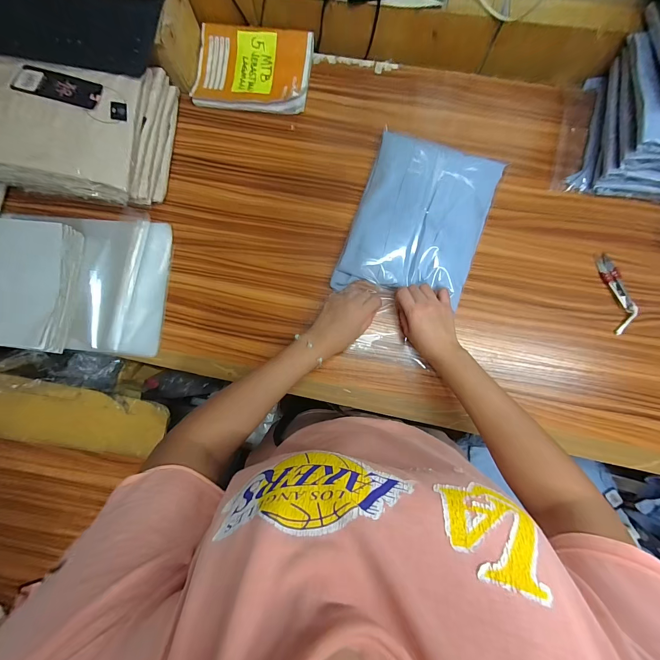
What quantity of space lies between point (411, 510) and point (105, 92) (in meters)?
0.661

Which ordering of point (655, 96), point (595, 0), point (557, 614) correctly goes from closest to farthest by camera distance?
point (557, 614)
point (655, 96)
point (595, 0)

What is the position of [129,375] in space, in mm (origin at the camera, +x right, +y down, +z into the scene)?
(-374, 84, 567)

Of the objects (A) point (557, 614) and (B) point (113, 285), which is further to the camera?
(B) point (113, 285)

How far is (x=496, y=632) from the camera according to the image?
5.87 inches

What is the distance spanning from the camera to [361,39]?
53.3 cm

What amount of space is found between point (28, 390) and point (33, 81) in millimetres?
476

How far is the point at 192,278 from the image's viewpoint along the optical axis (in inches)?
20.85

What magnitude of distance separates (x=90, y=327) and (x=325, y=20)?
0.649 m

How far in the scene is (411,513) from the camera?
200 millimetres

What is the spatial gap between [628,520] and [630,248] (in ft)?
2.524

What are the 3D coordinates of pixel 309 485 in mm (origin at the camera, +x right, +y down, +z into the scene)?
(-14, 104, 202)

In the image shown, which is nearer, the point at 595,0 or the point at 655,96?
the point at 655,96

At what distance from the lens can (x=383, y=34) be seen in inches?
20.55

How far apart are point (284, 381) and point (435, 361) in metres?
0.215

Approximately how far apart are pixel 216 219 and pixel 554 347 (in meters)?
0.613

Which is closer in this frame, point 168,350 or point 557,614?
point 557,614

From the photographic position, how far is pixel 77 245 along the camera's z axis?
522mm

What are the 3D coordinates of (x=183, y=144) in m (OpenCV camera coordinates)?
(-0.267, -0.337, 0.553)

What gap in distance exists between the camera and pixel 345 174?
0.540 m

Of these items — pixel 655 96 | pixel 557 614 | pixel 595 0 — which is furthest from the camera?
pixel 595 0

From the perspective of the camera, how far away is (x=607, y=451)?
1.603ft

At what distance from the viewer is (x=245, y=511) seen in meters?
0.195
